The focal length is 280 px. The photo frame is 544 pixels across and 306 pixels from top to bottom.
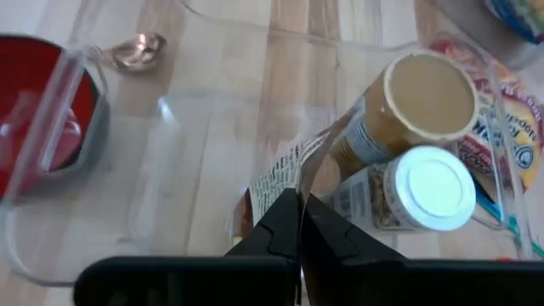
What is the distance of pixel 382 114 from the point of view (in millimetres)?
155

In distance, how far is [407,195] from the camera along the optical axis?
0.139m

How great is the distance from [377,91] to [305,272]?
0.378 ft

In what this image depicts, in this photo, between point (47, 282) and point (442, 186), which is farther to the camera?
point (47, 282)

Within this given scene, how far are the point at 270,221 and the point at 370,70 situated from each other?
0.889 feet

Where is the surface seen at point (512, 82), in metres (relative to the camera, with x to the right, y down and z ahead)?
(0.228, -0.068, 0.260)

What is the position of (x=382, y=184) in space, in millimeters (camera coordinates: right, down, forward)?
(62, 17, 154)

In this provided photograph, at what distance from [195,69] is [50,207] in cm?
17.1

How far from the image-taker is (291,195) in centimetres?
9.9

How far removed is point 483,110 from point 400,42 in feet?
0.391

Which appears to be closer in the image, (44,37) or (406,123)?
(406,123)

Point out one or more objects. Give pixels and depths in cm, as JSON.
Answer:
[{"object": "sachet", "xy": [285, 173], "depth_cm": 12.8}]

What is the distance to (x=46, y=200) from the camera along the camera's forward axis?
0.218 m

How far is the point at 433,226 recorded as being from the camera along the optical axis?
0.135 metres

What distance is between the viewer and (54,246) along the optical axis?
209 millimetres

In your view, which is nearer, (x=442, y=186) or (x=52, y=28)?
(x=442, y=186)

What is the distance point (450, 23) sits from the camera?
33.9cm

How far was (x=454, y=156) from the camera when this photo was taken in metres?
0.149
